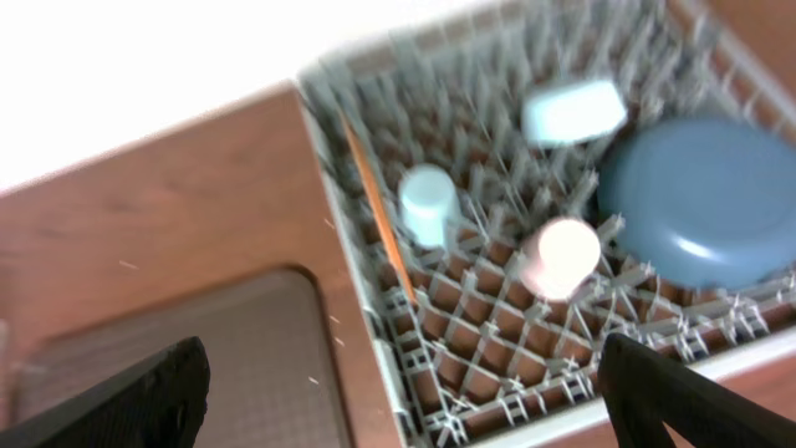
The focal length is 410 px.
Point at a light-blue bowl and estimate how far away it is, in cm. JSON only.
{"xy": [703, 199], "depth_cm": 38.9}
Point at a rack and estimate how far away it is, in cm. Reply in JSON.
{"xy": [372, 322], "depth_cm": 39.2}
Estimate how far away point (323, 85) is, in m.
0.542
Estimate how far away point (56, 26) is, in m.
0.454
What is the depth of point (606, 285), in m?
0.450
